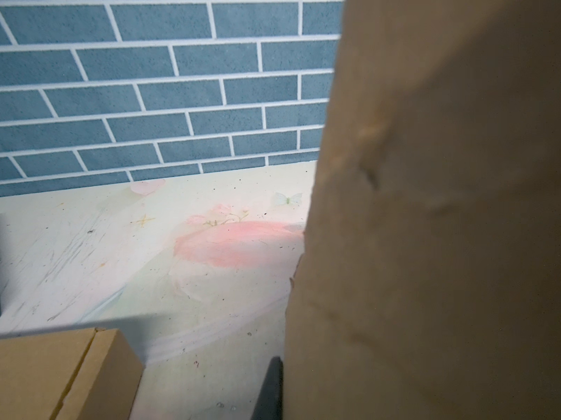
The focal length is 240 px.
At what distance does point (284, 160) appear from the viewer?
483mm

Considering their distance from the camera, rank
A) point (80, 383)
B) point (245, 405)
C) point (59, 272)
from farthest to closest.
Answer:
point (59, 272), point (245, 405), point (80, 383)

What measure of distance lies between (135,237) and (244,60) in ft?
0.953

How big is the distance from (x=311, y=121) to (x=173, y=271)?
0.340m

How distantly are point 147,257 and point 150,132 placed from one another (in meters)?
0.237

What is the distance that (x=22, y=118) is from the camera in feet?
1.224

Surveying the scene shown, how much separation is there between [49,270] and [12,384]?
0.182 metres

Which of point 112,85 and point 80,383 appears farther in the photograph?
point 112,85

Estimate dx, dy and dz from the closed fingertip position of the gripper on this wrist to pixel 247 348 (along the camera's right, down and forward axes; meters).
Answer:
(-0.028, 0.043, 0.089)

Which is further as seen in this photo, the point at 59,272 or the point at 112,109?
the point at 112,109

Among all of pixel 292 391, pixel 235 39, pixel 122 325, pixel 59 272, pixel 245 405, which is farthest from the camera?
pixel 235 39

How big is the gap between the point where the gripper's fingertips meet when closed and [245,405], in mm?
89

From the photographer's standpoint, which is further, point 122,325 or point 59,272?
point 59,272

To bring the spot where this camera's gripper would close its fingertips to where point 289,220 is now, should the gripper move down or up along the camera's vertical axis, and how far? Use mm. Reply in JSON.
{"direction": "up", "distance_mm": 44}

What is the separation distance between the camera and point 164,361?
0.174 metres

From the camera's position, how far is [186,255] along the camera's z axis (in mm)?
266

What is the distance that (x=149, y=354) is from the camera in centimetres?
17.9

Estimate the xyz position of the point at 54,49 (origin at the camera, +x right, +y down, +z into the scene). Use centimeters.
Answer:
(-30.0, -19.9, 34.2)

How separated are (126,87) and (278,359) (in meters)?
0.432

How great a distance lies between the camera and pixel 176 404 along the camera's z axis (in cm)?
15.0

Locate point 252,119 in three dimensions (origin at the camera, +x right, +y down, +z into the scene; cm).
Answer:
(-4.9, -14.7, 43.2)

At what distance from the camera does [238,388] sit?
0.156 metres

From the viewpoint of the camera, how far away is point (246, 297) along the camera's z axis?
0.217 m

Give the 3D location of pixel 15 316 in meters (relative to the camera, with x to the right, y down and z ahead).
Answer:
(-0.240, 0.090, 0.213)

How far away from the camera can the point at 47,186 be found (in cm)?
42.8

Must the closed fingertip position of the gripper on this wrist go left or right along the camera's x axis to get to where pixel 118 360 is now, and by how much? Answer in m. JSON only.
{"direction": "left", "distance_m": 0.098}

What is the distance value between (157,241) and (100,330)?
15.6cm
